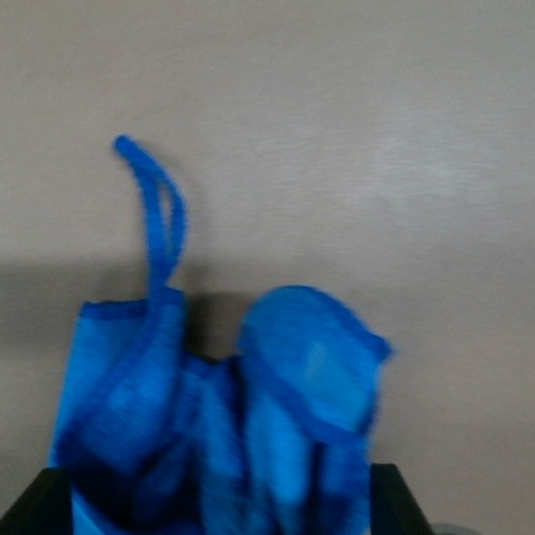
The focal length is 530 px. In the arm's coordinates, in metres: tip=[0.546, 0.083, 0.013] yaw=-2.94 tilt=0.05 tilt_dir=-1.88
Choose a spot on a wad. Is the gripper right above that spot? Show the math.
Wad: at (225, 447)
Where the gripper would land: (220, 477)
Offset right in the picture: about 0.002 m
Offset up in the picture: about 0.018 m
Picture right, in the arm's axes = (cos(yaw), sin(yaw)) = (cos(-2.94), sin(-2.94)) = (-0.980, -0.200)
Picture up, in the arm's axes = (-sin(yaw), cos(yaw)) = (0.200, -0.980)
Move = offset right * picture right + offset up * picture up = 0.002 * (-0.980, -0.200) + 0.018 * (0.200, -0.980) = (0.002, -0.018) m
Target = tip + move = (0.546, 0.083) + (0.002, -0.018) = (0.548, 0.065) m
Length of the move = sqrt(0.002^2 + (-0.018)^2) = 0.018 m
Lined up (within 0.02 m)? 0.018 < 0.02, so yes
